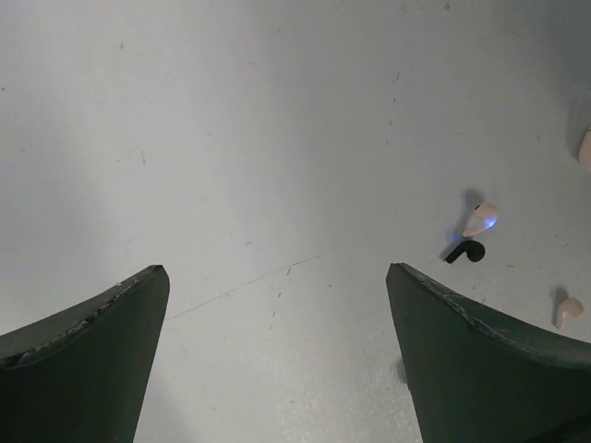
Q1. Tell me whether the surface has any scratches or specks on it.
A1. Yes, the surface has scratches and specks on it.

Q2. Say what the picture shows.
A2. The picture shows a few small earbud-like objects on a pale grey surface, with two dark gripper fingers at the bottom.

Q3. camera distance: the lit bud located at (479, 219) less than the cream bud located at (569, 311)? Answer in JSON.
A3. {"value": true}

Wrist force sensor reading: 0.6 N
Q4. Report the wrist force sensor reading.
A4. The wrist force sensor reads 0.6 N.

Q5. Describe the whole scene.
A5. A worn, pale grey surface fills the view, marked with scratches and dark specks. Small cream and black earbud-like objects lie towards the right, and one of the cream ones has a bluish glow. Two dark gripper fingers reach in from the bottom corners.

